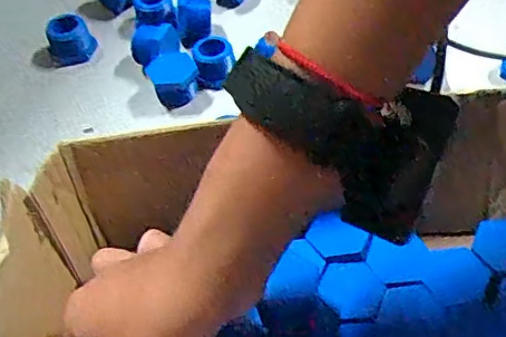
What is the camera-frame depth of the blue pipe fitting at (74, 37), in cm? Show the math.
Edges: (69, 13), (69, 66)
Real size parallel to the image plane ≈ 4.4 cm
Size in the image = 66 - 13 = 53 px
Focal length ≈ 620 px
Distance from the camera = focal length · real size / size in the image = 620 · 4.4 / 53 = 51.5 cm
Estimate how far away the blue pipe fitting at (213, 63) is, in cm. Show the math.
Edges: (213, 35), (213, 91)
Real size parallel to the image plane ≈ 4.4 cm
Size in the image = 91 - 35 = 56 px
Distance from the camera = focal length · real size / size in the image = 620 · 4.4 / 56 = 48.7 cm
